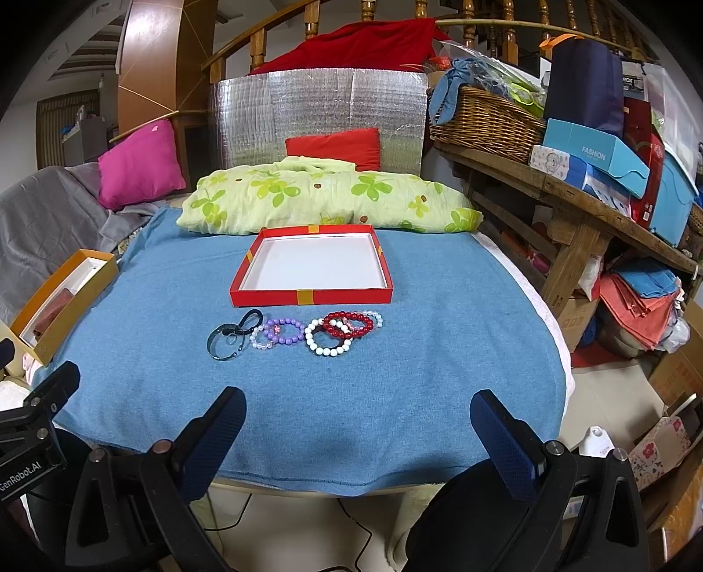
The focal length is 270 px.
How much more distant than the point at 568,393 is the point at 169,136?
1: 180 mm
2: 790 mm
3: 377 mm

3: 377 mm

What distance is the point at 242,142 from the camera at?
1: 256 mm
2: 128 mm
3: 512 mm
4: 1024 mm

4: 1024 mm

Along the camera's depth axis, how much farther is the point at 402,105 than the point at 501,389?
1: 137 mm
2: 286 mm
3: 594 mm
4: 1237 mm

3: 594 mm

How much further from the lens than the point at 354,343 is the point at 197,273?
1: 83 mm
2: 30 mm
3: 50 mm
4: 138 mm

4: 138 mm

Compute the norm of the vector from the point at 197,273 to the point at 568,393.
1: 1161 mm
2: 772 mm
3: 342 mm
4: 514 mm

2: 772 mm

